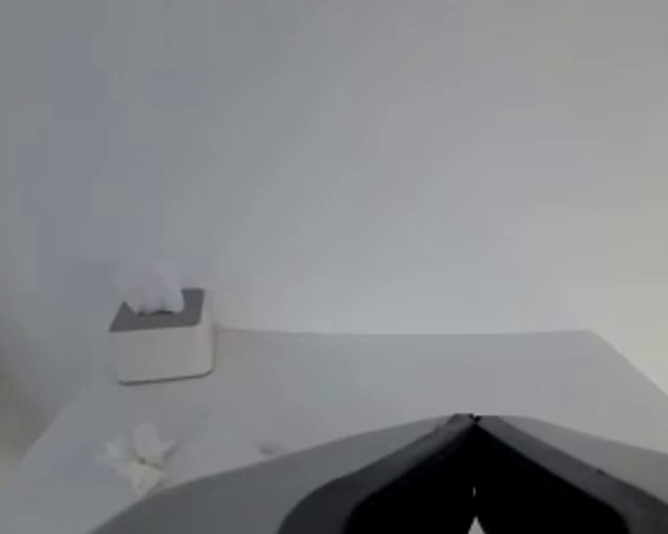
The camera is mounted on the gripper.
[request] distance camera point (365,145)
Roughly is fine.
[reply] I'd say 18 in.
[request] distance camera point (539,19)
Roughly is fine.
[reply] I'd say 15 in.
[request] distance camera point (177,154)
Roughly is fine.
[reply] I'd say 19 in.
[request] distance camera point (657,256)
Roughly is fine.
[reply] I'd say 18 in.
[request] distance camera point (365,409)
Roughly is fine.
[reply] I'd say 16 in.
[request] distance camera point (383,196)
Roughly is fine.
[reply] I'd say 19 in.
